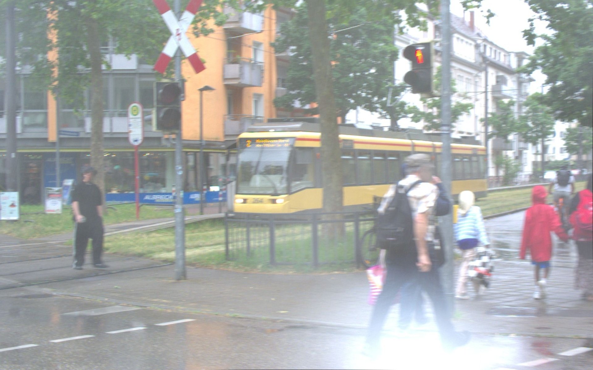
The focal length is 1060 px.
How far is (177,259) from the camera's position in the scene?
20536mm

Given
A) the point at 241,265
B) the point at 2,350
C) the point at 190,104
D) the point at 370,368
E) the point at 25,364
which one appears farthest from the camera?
the point at 190,104

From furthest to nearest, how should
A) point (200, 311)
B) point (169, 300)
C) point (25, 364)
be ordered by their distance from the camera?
point (169, 300) > point (200, 311) > point (25, 364)

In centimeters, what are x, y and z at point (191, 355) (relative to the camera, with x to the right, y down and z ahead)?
(-92, 154, 946)

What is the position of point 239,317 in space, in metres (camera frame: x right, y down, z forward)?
(-0.62, 1.53, 11.96)

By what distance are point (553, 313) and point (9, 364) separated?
6.46m

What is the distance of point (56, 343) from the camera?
1031 cm

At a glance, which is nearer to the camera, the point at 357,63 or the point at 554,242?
the point at 554,242

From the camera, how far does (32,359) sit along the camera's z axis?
9.45 meters

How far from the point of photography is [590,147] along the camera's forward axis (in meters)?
11.0

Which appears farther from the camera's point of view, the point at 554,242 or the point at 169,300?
the point at 169,300

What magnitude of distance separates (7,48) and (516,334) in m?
29.9

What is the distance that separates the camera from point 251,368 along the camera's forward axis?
28.4ft

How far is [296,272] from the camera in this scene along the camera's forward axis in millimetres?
17444

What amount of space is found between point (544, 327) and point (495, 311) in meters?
1.21

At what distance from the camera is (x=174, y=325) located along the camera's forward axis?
11.5 m

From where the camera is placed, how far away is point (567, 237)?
12885 mm

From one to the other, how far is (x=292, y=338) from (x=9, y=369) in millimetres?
2763

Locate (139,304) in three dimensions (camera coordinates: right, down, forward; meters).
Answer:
(-2.01, 1.58, 13.66)

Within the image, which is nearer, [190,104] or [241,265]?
[241,265]

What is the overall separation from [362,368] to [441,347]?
3.08 feet

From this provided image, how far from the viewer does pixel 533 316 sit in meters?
12.0

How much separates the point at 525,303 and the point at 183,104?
113 feet
